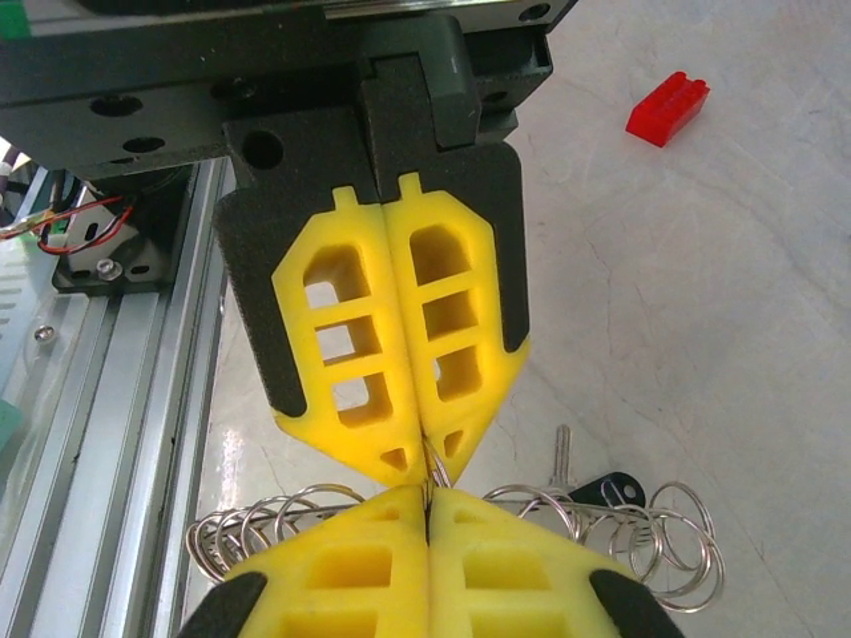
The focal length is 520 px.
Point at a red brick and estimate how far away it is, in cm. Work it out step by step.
Position in the image: (668, 108)
Edge pixels: (651, 91), (685, 125)
Apparent size = √((685 − 651)² + (125 − 91)²) = 48 px
Real size ≈ 3.6 cm
Distance = focal length × real size ÷ apparent size = 520 × 3.6 ÷ 48 = 39.0 cm
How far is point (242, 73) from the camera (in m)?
0.07
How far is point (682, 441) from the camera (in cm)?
26.0
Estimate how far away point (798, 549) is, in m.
0.23
